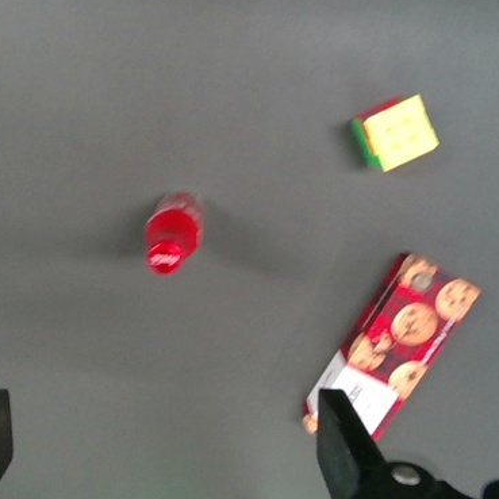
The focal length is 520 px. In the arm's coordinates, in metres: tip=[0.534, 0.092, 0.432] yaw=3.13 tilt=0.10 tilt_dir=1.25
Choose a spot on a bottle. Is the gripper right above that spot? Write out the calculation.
Bottle: pixel (175, 226)
Going straight down, the gripper lands at: (196, 180)
Offset right in the image ≈ -0.016 m
Offset up in the image ≈ -0.023 m
Image right, in the arm's axes = (cos(yaw), sin(yaw)) = (cos(3.13), sin(3.13)) = (-1.000, 0.012)
Image up, in the arm's axes = (-sin(yaw), cos(yaw)) = (-0.012, -1.000)
Move = offset right × image right + offset up × image up = -0.016 × (-1.000, 0.012) + (-0.023) × (-0.012, -1.000) = (0.016, 0.023) m
New position = tip + move = (0.534, 0.092) + (0.016, 0.023) = (0.550, 0.115) m
Distance to move = √(0.016² + 0.023²) = 0.028 m
Lined up (within 0.02 m)? 0.028 ≥ 0.02, so no
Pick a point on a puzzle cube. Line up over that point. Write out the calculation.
Puzzle cube: pixel (394, 131)
Going straight down, the gripper lands at: (196, 180)
Offset right in the image ≈ 0.200 m
Offset up in the image ≈ 0.053 m
Image right, in the arm's axes = (cos(yaw), sin(yaw)) = (cos(3.13), sin(3.13)) = (-1.000, 0.012)
Image up, in the arm's axes = (-sin(yaw), cos(yaw)) = (-0.012, -1.000)
Move = offset right × image right + offset up × image up = 0.200 × (-1.000, 0.012) + 0.053 × (-0.012, -1.000) = (-0.201, -0.051) m
New position = tip + move = (0.534, 0.092) + (-0.201, -0.051) = (0.333, 0.041) m
Distance to move = √((-0.201)² + (-0.051)²) = 0.207 m
Already lined up (within 0.02 m)? 0.207 ≥ 0.02, so no
